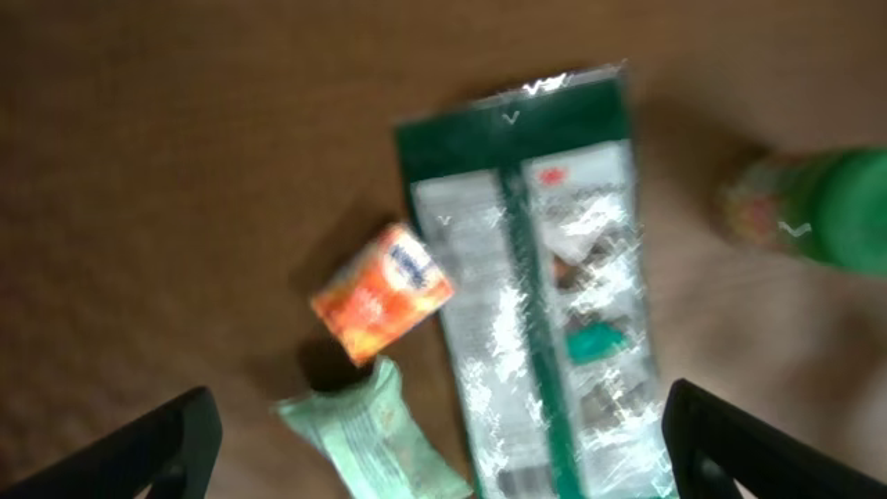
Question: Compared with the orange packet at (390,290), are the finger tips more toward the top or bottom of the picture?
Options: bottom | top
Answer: bottom

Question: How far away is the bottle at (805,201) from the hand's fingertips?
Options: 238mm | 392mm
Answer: 238mm

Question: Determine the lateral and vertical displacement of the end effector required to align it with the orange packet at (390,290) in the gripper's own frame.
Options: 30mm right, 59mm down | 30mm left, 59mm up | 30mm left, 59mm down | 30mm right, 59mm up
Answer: 30mm left, 59mm down

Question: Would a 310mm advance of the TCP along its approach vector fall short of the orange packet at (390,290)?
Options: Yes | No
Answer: No

